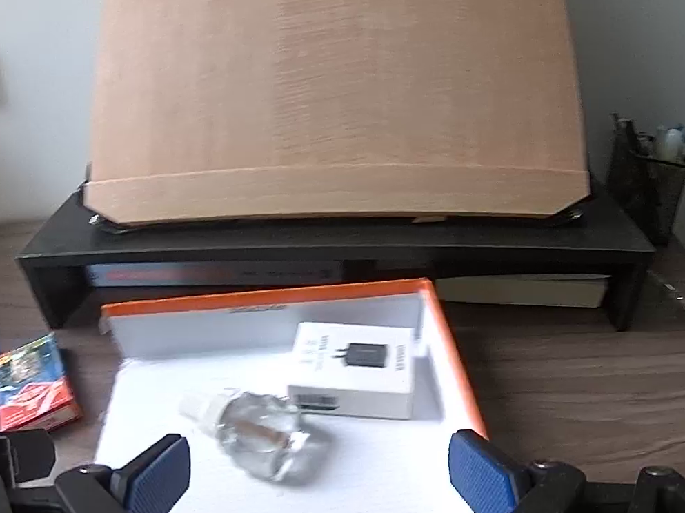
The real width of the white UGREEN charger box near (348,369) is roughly 7.5 centimeters.
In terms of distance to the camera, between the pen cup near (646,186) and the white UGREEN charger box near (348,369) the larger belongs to the pen cup.
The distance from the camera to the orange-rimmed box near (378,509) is 26.5 centimeters.
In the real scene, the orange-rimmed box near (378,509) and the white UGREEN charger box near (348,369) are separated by 8.8 centimeters, point to point.
